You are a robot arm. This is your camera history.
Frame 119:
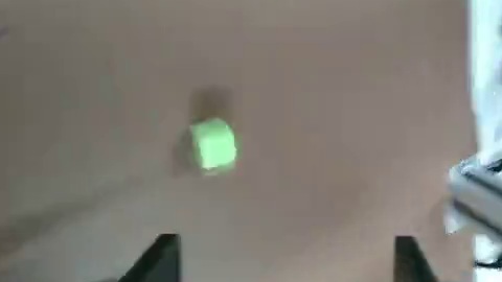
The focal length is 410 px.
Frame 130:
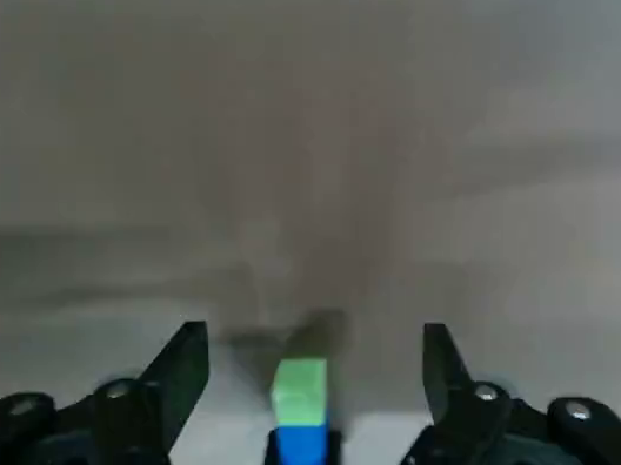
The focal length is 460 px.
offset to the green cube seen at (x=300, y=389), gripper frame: 1 cm to the left, 3 cm down and 2 cm forward
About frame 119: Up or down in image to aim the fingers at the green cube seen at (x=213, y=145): up
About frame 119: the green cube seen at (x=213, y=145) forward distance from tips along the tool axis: 9 cm
